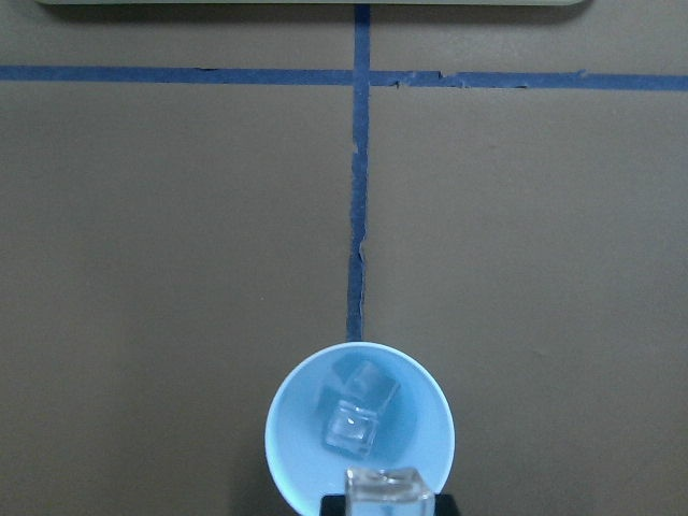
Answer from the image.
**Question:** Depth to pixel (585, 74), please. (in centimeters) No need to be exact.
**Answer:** Pixel (585, 74) sits about 30cm away.

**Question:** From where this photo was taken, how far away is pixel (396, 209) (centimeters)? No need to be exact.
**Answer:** Around 30cm.

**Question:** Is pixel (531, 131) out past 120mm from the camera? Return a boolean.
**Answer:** true

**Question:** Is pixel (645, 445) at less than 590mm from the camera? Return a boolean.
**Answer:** true

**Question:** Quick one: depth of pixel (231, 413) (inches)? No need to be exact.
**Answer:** I'd estimate 11in.

